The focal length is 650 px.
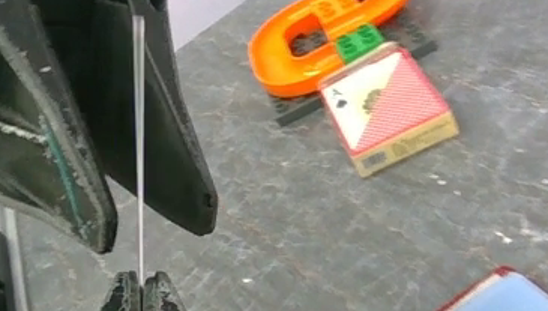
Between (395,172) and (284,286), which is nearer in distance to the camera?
(284,286)

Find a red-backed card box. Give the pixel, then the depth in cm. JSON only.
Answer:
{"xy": [388, 107], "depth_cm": 45.4}

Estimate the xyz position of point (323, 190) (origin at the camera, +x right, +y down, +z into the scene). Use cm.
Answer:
(3.1, 2.4, 45.2)

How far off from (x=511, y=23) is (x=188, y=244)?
27.4cm

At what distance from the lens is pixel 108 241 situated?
0.168 m

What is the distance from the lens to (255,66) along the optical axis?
1.832 feet

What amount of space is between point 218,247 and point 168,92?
0.872 ft

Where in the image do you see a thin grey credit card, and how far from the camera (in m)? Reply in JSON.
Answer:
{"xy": [138, 119], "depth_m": 0.200}

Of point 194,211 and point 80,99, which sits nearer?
point 194,211

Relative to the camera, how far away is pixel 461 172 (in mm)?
412

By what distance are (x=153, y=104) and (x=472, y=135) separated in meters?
0.277

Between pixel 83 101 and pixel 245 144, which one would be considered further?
pixel 245 144

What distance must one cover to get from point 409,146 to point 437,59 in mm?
100

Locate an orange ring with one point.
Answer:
(328,21)

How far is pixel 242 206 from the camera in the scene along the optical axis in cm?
47.4

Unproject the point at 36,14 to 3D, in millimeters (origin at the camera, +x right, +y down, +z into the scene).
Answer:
(-69, -41, 182)

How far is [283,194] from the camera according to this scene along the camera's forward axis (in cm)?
46.7

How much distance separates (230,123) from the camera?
22.13 inches

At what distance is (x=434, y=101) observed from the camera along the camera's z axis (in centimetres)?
43.7

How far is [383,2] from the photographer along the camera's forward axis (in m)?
0.543
